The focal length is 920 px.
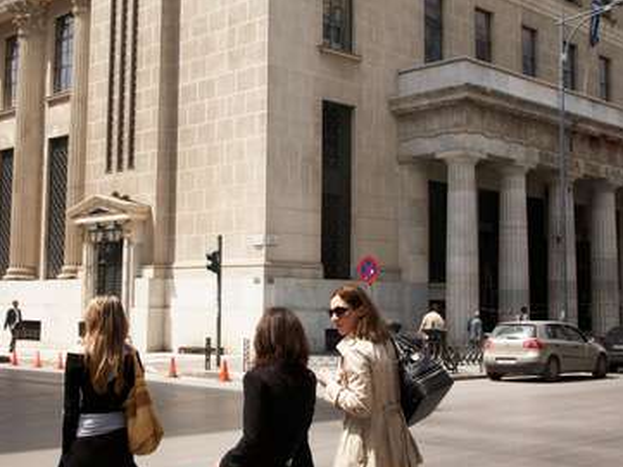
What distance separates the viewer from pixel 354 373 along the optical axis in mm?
5051

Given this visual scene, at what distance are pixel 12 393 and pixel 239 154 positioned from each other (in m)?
12.5

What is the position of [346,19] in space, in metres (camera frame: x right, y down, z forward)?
(1.16, -7.19, 31.06)

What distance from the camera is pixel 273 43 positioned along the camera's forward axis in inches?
1107

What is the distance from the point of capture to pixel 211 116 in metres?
29.5

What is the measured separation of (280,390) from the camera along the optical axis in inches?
181

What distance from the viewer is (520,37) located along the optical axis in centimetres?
3762

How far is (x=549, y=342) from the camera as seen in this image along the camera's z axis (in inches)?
881

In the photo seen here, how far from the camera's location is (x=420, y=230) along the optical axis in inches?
1257

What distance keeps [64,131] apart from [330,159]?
37.0 feet

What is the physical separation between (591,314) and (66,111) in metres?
22.6

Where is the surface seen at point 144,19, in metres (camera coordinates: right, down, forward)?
(-5.75, -7.35, 31.44)

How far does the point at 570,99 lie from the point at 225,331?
15681 mm

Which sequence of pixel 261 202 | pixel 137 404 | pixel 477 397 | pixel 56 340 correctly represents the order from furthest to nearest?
pixel 56 340, pixel 261 202, pixel 477 397, pixel 137 404

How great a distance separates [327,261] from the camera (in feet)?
98.4

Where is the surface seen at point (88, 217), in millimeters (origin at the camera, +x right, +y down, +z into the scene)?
(-7710, -536, 31695)

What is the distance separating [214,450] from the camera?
10.7 meters

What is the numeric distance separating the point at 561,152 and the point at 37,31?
2136cm

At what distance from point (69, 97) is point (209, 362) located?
15.0m

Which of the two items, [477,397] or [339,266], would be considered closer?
[477,397]

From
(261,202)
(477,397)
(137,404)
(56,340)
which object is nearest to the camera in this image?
(137,404)

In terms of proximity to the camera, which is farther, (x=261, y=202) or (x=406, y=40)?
(x=406, y=40)
